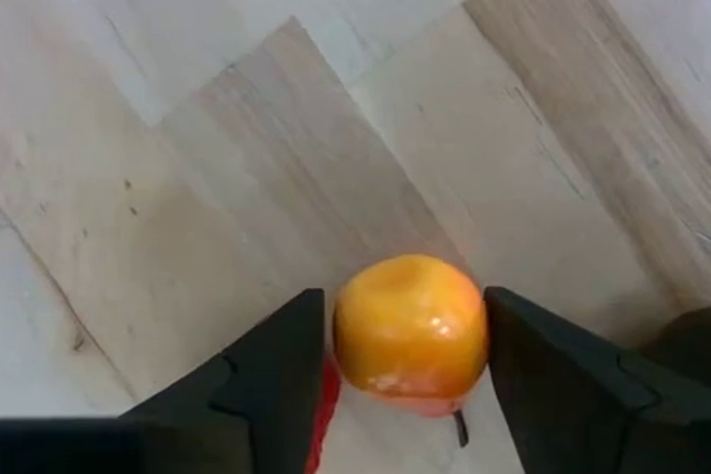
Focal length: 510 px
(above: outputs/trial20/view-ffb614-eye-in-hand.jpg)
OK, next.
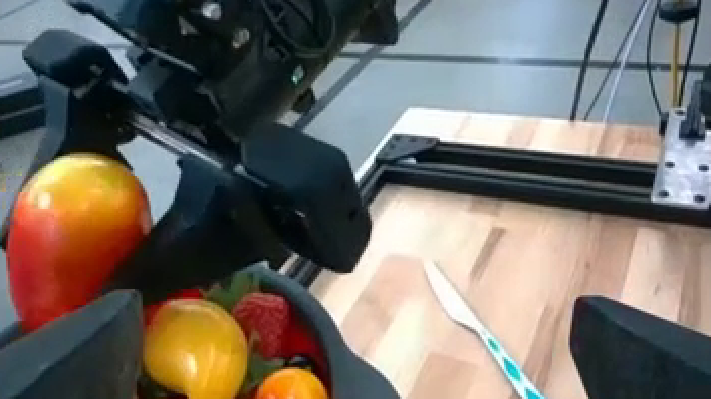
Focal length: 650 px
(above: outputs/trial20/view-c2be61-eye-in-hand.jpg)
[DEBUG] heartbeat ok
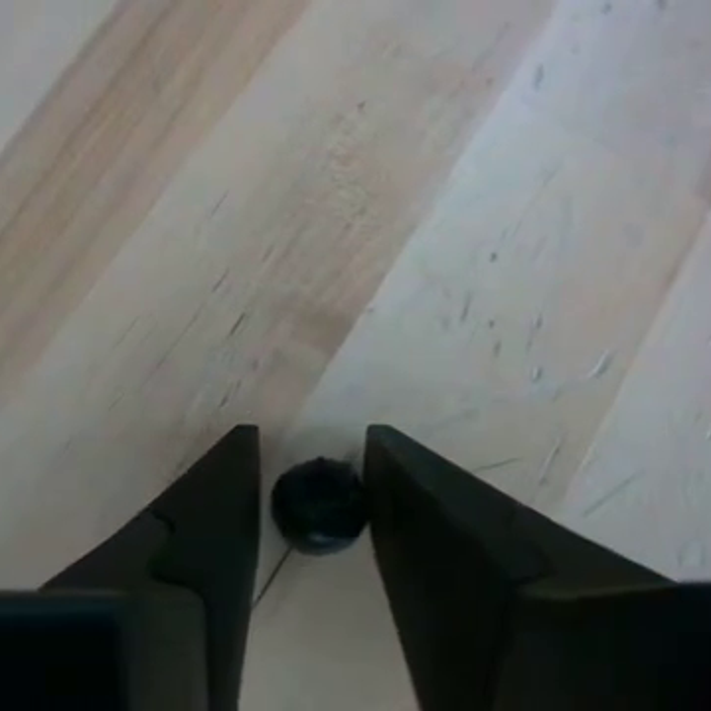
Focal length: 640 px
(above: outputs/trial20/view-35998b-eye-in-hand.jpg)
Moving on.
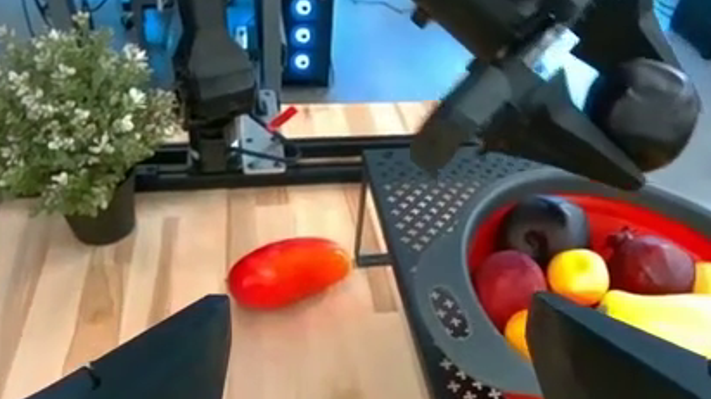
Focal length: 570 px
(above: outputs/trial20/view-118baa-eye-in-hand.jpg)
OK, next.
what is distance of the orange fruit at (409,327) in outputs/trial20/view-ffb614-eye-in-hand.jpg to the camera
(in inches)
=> 3.7 inches
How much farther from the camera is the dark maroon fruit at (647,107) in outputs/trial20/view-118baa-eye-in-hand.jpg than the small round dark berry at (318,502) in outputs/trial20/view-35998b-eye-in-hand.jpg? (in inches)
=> 6.4 inches
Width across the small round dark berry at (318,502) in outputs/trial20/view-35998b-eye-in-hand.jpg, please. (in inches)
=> 0.6 inches
